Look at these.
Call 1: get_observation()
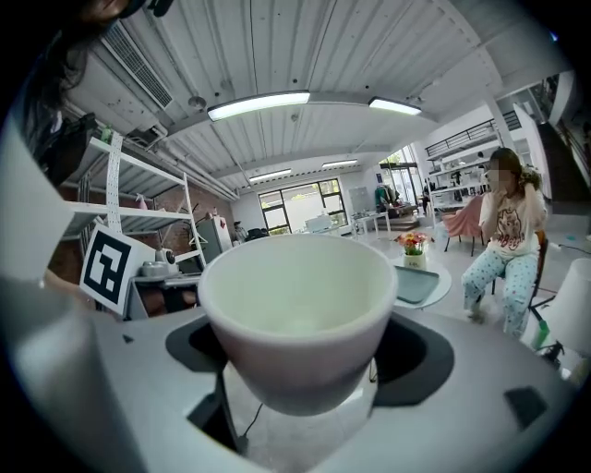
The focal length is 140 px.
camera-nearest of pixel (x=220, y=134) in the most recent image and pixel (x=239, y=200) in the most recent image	Pixel (x=220, y=134) in the most recent image
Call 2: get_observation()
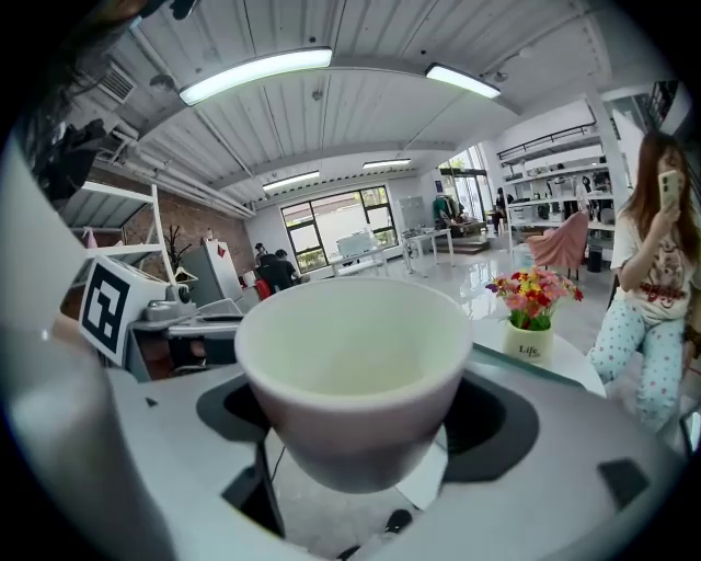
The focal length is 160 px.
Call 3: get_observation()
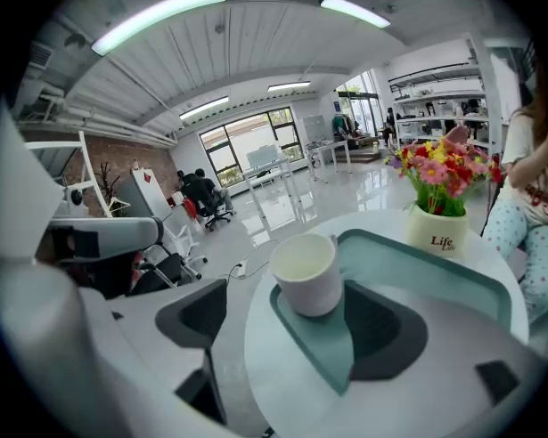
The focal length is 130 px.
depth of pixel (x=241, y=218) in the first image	4.71 meters
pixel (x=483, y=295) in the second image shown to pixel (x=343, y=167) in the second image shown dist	3.99 meters
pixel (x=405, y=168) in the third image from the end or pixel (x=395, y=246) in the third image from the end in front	Pixel (x=395, y=246) in the third image from the end
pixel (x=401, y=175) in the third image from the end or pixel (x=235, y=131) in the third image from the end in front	Pixel (x=235, y=131) in the third image from the end
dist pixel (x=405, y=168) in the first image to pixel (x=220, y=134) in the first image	6.39 meters
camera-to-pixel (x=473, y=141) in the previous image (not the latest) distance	2.62 meters
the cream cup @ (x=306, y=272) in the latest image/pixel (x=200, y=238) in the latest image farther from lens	Pixel (x=200, y=238) in the latest image
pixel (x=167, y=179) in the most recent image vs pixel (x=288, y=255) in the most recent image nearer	Pixel (x=288, y=255) in the most recent image
